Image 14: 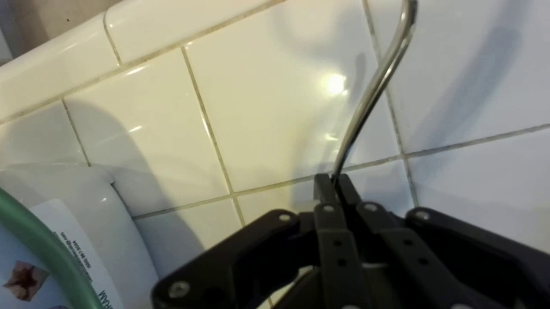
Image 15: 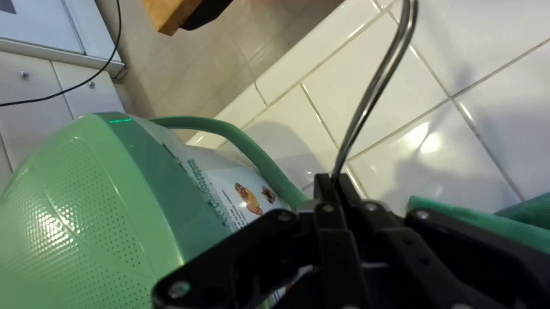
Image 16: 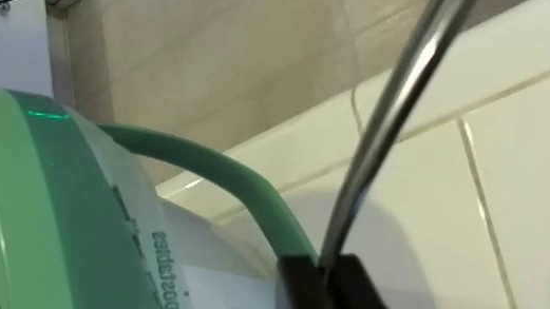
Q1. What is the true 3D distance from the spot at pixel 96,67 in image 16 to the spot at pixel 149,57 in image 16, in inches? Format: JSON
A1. {"value_in": 8}

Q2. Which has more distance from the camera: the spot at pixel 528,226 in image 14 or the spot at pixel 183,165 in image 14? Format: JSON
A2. {"value": "spot at pixel 183,165 in image 14"}

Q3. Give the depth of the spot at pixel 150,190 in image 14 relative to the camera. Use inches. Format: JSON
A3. {"value_in": 10}

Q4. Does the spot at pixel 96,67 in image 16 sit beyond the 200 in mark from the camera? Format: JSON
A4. {"value": false}

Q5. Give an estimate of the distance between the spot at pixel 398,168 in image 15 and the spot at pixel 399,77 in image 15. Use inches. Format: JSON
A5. {"value_in": 3}

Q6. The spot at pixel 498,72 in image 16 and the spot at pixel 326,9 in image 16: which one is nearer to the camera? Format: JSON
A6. {"value": "spot at pixel 498,72 in image 16"}

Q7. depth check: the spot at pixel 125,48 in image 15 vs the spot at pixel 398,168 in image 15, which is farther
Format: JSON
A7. {"value": "spot at pixel 125,48 in image 15"}

